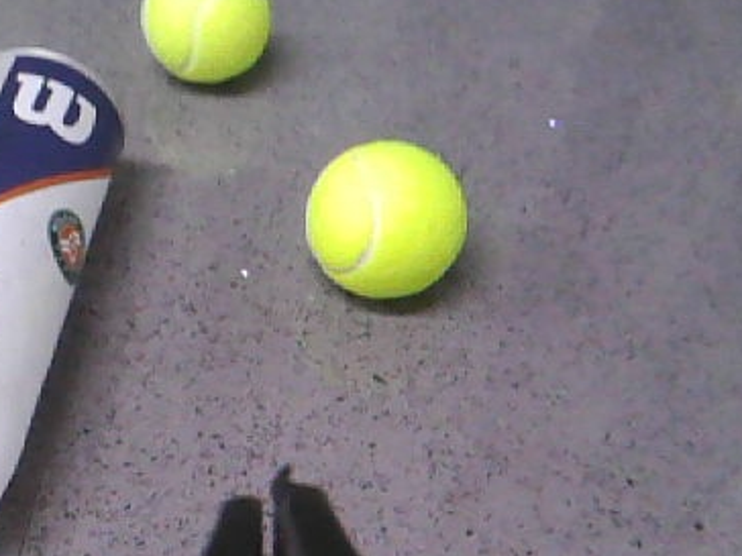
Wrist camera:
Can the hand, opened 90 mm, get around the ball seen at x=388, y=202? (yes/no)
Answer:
yes
